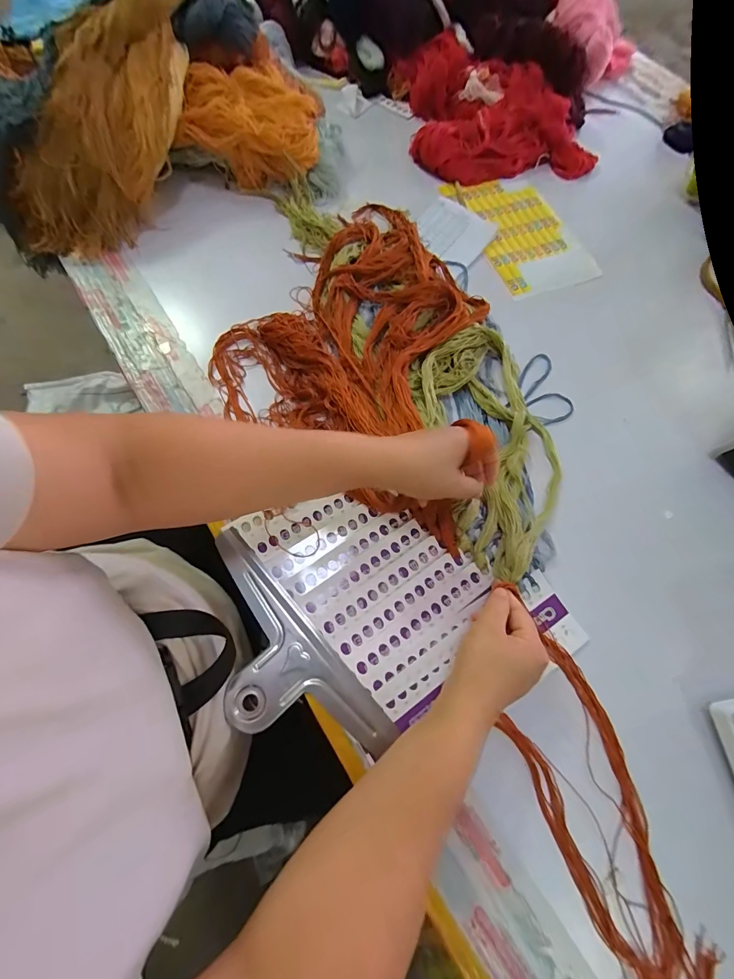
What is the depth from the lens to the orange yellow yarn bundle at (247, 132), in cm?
57.9
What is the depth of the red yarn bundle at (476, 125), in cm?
66.3
